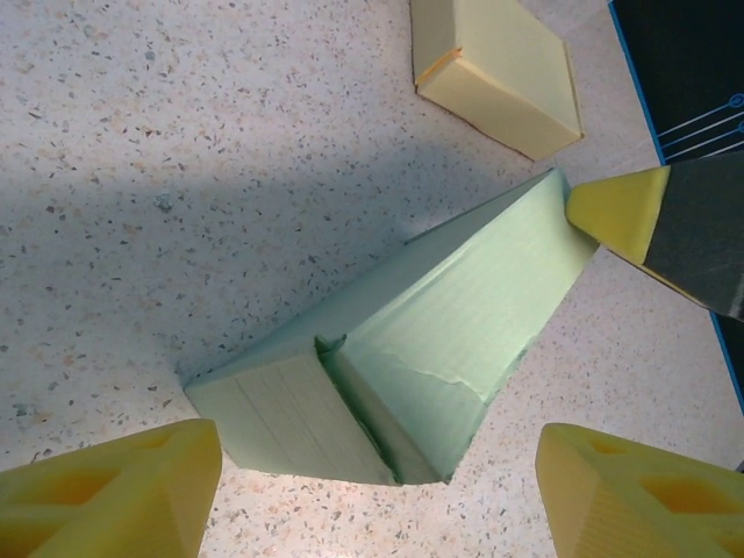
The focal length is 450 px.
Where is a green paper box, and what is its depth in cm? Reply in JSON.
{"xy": [430, 337], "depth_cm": 11.9}
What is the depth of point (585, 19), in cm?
57.6
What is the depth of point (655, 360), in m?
0.441
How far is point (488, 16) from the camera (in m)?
0.323
